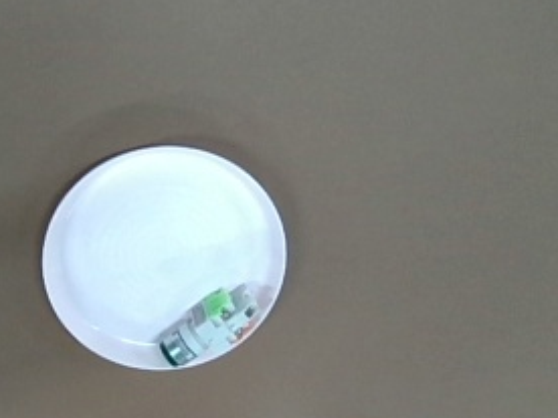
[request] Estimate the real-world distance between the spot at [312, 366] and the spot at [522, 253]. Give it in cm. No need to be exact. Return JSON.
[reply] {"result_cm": 19}
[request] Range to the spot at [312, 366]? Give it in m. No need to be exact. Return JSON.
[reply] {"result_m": 0.66}
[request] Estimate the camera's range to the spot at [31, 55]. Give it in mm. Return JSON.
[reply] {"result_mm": 527}
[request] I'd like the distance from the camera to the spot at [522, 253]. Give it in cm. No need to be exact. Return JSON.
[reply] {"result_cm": 67}
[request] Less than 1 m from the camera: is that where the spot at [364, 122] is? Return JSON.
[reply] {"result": true}
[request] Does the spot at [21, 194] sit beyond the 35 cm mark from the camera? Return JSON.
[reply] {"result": true}
